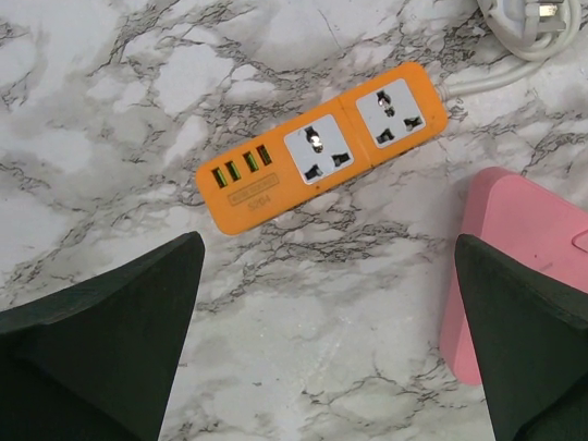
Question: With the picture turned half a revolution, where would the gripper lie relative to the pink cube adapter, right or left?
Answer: Right.

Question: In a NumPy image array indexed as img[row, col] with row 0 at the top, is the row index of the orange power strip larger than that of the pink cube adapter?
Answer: No.

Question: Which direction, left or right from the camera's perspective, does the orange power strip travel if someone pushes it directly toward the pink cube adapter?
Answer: Right.

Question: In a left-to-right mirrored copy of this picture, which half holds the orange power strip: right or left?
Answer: Left.

